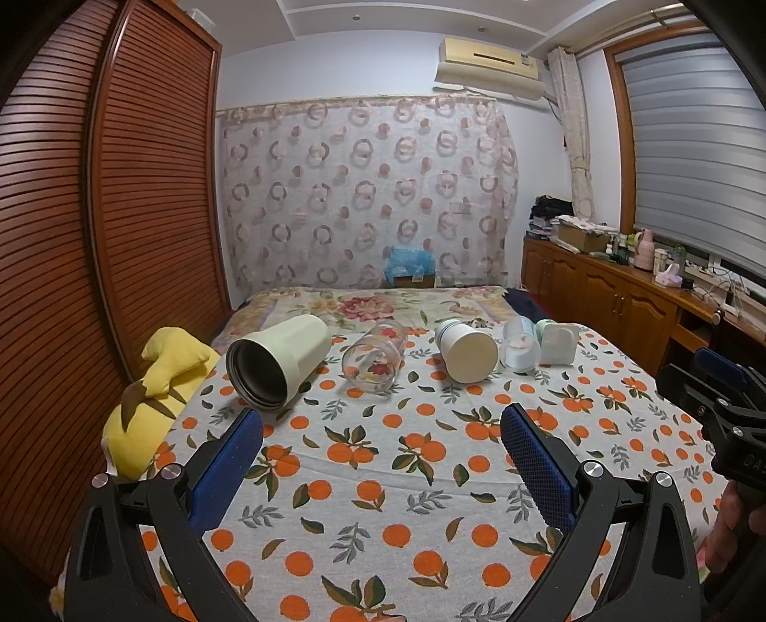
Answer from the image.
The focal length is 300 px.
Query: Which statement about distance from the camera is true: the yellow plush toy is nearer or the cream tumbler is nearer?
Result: the cream tumbler is nearer
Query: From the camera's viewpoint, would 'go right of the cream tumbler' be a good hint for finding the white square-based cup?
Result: yes
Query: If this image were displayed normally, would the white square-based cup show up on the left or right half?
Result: right
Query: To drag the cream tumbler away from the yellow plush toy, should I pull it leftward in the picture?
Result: no
